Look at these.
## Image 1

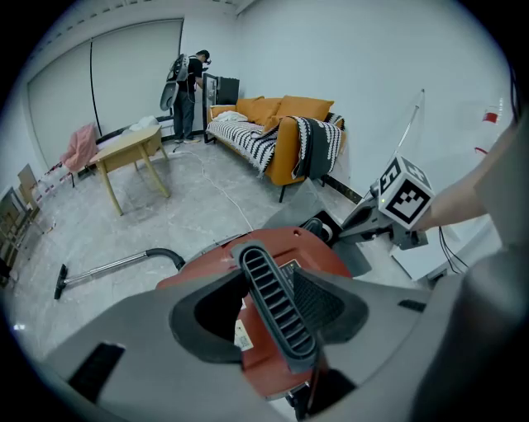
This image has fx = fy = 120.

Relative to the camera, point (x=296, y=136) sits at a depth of 573 mm.
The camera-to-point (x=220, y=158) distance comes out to 1377 mm.
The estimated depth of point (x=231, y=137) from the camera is 1014 mm.
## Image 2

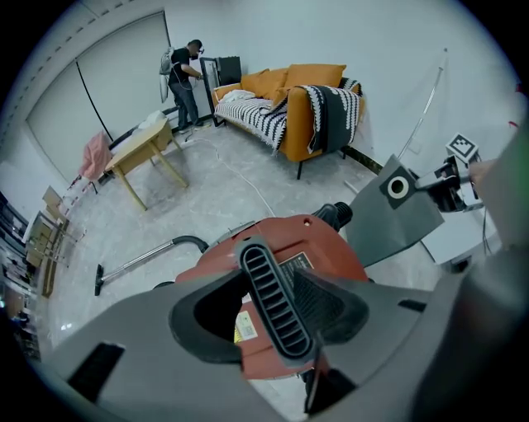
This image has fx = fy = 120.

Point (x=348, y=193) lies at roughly 753 mm from the camera.
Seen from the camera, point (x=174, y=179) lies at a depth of 976 mm.
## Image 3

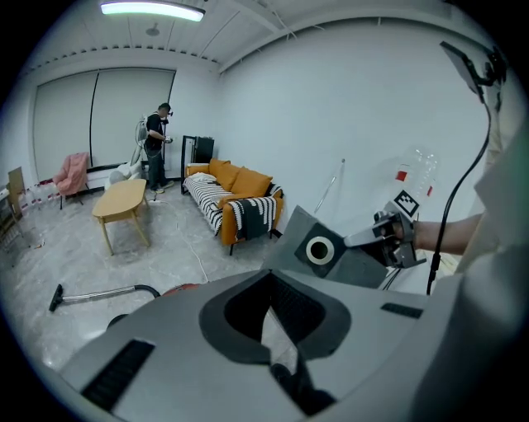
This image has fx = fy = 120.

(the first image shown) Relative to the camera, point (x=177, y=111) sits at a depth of 1399 mm.
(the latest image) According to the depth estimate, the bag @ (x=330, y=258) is 219 mm from the camera.
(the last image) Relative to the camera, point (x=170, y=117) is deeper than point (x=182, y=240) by 697 mm.
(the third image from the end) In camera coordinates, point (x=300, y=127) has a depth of 543 mm.
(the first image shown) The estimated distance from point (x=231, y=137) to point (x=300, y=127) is 723 mm.
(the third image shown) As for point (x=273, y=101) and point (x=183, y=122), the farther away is point (x=183, y=122).
